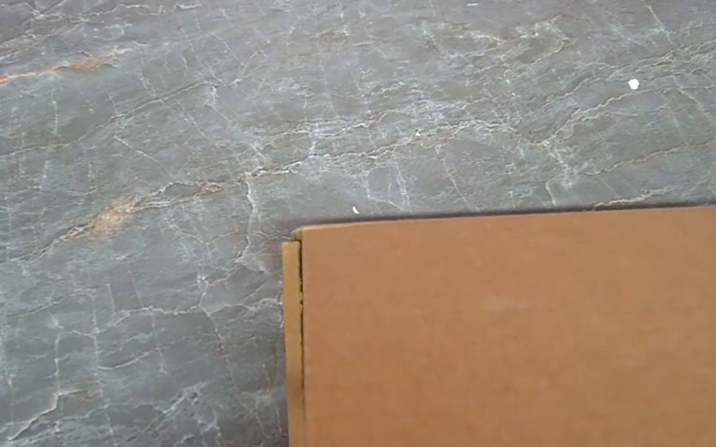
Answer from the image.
The spot at 162,356 — depth (centimeters)? No need to be exact.

19 cm

Determine the distance from the spot at 223,38 to the spot at 162,356. (Unit: centimeters) No need to be exact.

17 cm

Find the depth of the spot at 462,213. (Unit: centimeters) No need to be exact.

24 cm

Say which is more distant from the camera: the spot at 232,167 or the spot at 196,301.

the spot at 232,167

How far is the spot at 232,167 from the spot at 196,301 (centimeters)? No need to be exact.

7 cm

